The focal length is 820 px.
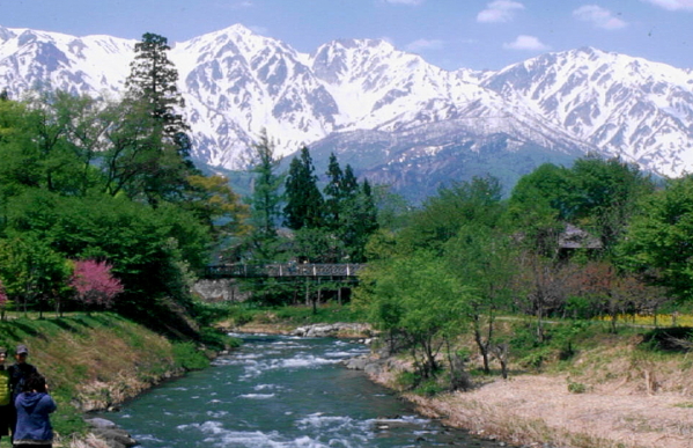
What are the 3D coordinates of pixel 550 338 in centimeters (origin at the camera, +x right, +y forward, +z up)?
(981, 3900, -553)

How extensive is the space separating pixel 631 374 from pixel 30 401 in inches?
962

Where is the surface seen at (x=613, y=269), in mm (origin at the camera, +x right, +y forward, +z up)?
(13626, 40995, -2312)

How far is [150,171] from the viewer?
5588 cm

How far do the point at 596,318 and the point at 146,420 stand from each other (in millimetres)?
24472

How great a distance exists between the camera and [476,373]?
1425 inches

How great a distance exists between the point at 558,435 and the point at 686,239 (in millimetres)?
12962

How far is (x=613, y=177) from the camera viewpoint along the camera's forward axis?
65725 mm

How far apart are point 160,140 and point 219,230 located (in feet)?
73.0

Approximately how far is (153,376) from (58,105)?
64.4 feet

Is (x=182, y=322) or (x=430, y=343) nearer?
(x=430, y=343)

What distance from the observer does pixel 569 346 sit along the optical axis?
37283mm

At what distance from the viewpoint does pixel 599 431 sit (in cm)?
2460

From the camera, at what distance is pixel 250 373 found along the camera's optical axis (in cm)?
4166

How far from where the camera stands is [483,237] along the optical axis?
147 ft

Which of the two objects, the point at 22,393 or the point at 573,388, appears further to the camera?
the point at 573,388

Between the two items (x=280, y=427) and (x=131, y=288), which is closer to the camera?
(x=280, y=427)

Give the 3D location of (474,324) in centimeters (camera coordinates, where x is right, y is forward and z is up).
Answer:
(570, 3616, -446)

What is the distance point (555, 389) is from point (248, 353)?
969 inches

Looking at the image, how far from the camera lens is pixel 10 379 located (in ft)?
51.8

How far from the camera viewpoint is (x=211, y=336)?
54384 millimetres

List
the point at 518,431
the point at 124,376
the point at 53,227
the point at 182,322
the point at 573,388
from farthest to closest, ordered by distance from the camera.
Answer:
the point at 182,322 > the point at 53,227 > the point at 124,376 > the point at 573,388 > the point at 518,431

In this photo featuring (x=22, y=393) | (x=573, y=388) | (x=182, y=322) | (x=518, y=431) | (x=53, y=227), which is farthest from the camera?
(x=182, y=322)
